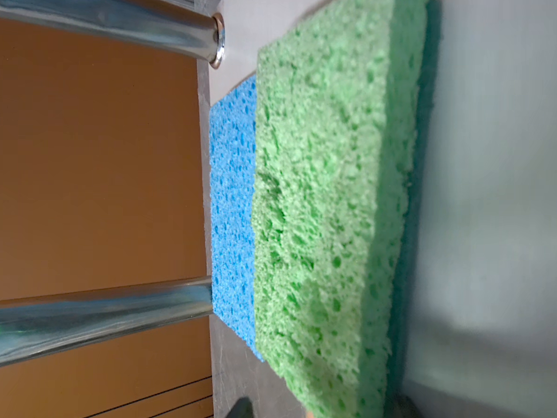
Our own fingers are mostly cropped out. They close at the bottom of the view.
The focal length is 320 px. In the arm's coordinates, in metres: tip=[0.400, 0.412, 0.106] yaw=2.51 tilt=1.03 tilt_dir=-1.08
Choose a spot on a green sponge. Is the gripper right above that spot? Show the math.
Green sponge: pixel (331, 204)
Where the gripper would land: (329, 408)
Offset right in the picture ~ 0.002 m
Offset up in the picture ~ 0.058 m
Picture right, in the arm's axes = (cos(yaw), sin(yaw)) = (cos(2.51), sin(2.51)) = (-0.807, 0.590)
Picture up, in the arm's axes = (-sin(yaw), cos(yaw)) = (-0.590, -0.807)
Move = offset right * picture right + offset up * picture up = 0.002 * (-0.807, 0.590) + 0.058 * (-0.590, -0.807) = (-0.036, -0.046) m
Goal = tip + move = (0.400, 0.412) + (-0.036, -0.046) = (0.364, 0.366) m
Distance to move = sqrt((-0.036)**2 + (-0.046)**2) = 0.058 m
Lined up (within 0.02 m)? 0.058 >= 0.02, so no
